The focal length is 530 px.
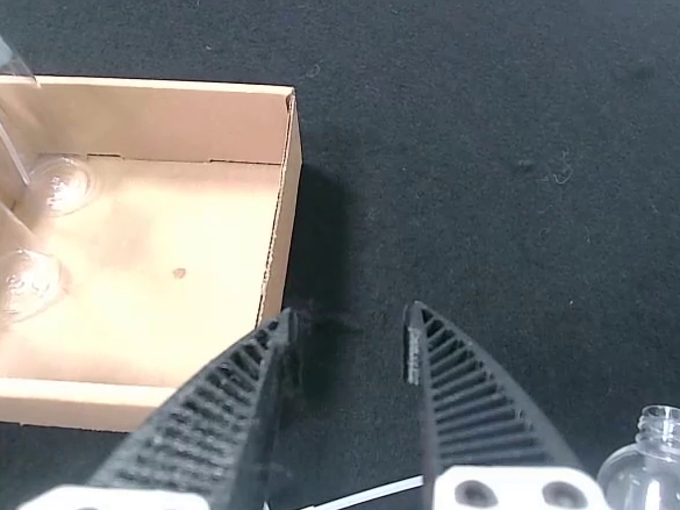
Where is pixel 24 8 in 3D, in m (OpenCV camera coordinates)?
(-0.218, -0.171, 0.367)

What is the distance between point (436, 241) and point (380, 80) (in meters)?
0.117

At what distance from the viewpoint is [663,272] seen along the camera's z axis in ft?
0.815

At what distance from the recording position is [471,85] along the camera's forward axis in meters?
0.315

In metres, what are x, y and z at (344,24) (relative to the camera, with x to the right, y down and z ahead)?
(0.003, -0.151, 0.347)

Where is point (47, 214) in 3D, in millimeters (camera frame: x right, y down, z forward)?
(-151, -21, 275)

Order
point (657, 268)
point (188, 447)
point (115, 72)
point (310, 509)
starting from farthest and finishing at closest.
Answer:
point (115, 72)
point (657, 268)
point (310, 509)
point (188, 447)

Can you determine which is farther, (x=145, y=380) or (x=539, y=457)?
(x=145, y=380)

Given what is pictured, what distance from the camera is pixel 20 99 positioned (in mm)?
253

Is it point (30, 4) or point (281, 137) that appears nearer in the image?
point (281, 137)

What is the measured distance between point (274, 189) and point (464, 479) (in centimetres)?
21.4

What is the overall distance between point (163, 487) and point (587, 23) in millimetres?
366

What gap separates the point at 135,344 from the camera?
24.0 cm

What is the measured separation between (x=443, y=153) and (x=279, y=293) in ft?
0.407

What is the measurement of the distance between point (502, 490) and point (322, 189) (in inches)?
8.44

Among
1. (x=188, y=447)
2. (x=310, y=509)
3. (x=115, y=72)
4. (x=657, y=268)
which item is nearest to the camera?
(x=188, y=447)

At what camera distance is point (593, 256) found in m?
0.254

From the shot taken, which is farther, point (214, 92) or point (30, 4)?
point (30, 4)

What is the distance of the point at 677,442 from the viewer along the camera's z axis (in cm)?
17.8

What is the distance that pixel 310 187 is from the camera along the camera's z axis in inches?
11.08

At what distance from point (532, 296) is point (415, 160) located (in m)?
0.096

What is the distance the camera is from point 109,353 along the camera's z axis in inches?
9.37

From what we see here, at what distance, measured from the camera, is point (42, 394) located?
0.191 meters
